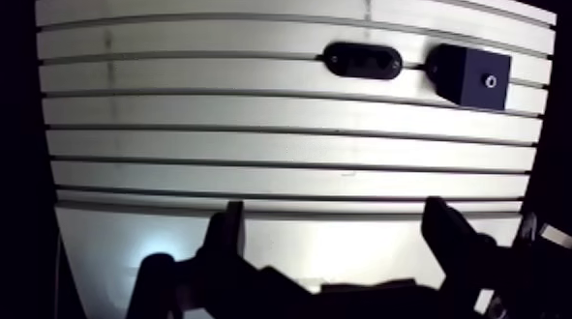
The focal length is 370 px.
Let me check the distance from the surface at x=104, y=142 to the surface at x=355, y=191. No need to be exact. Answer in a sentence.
The distance is about 38 cm.
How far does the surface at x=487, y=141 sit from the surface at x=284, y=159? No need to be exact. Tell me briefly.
Looks like 32 cm.
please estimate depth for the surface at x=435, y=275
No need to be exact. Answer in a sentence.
Its depth is about 59 cm.
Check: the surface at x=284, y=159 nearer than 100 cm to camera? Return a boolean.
true
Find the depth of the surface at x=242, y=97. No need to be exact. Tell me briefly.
Depth: 48 cm.
